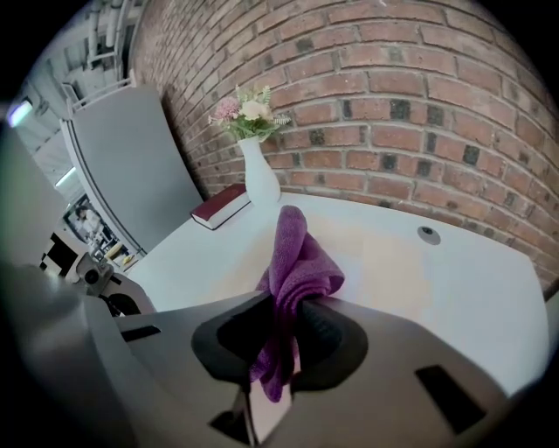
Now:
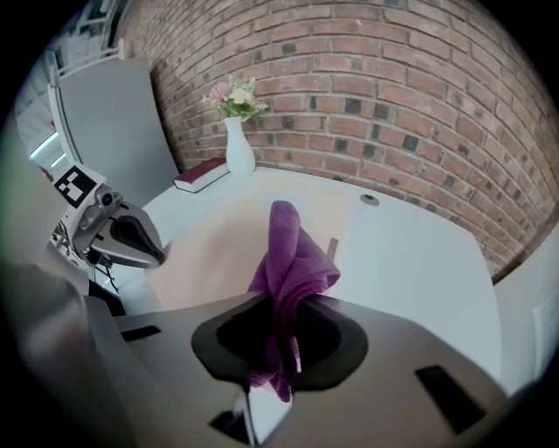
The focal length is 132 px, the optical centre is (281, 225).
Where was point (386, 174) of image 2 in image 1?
[443, 196]
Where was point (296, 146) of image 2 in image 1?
[329, 166]
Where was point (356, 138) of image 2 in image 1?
[408, 152]
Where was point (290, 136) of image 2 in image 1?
[321, 155]
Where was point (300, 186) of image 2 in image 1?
[339, 221]
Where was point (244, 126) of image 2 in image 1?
[262, 147]
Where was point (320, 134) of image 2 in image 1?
[361, 149]
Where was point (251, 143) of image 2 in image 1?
[274, 165]
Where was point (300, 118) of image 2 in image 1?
[331, 131]
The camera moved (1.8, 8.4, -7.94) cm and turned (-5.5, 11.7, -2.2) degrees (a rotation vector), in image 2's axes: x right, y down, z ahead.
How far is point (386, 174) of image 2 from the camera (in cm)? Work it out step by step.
Same point in image 1: (443, 196)
Lens distortion: too large to triangulate
Estimated depth ≈ 34.0 cm
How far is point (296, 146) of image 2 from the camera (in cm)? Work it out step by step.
Same point in image 1: (329, 166)
Lens distortion: too large to triangulate
Estimated depth ≈ 42.2 cm
